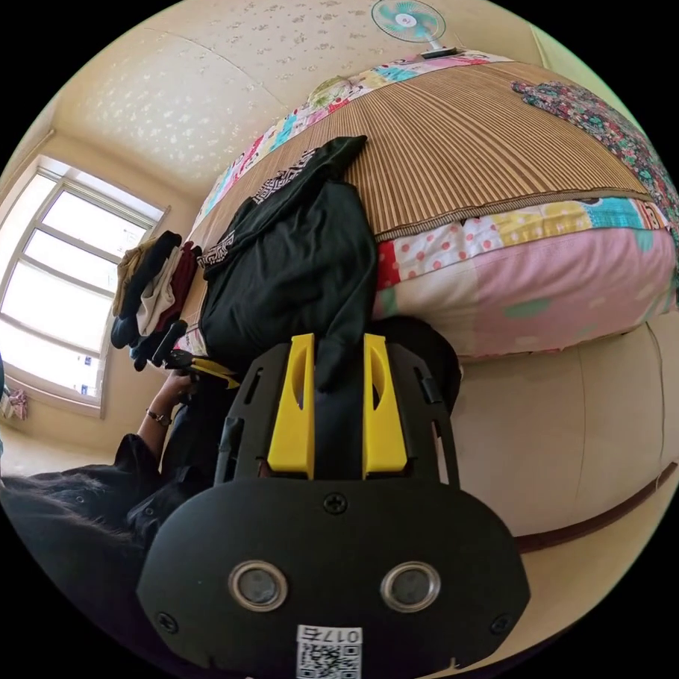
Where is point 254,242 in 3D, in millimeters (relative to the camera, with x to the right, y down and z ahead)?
(-186, -212, 409)

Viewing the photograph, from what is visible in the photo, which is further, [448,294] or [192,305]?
[192,305]

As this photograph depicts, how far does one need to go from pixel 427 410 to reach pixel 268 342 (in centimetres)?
29.7

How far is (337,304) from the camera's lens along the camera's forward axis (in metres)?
0.26

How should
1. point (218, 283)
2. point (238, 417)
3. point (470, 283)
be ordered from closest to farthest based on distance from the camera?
point (238, 417)
point (470, 283)
point (218, 283)

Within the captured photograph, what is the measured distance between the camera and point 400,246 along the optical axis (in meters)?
0.23

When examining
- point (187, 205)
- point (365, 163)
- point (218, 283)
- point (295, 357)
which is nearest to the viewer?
point (295, 357)

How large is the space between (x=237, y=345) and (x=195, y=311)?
0.26 m

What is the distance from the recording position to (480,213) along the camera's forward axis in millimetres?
182

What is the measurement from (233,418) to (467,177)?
35.1cm

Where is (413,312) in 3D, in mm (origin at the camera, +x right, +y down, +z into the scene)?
(91, -33, 248)

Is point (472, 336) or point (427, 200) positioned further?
point (472, 336)

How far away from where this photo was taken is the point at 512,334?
1.001ft

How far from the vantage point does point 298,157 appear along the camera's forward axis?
1.606 feet

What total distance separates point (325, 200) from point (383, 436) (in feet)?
1.14

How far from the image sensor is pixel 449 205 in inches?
8.03

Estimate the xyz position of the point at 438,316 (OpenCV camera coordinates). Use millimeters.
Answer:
(131, -30, 260)

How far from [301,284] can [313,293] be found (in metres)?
0.02

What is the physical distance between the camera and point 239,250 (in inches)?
17.00

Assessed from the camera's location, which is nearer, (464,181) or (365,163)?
(464,181)

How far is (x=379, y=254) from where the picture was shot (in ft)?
0.79

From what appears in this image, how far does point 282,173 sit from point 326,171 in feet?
0.96

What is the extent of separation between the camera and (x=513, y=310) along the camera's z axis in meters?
0.23
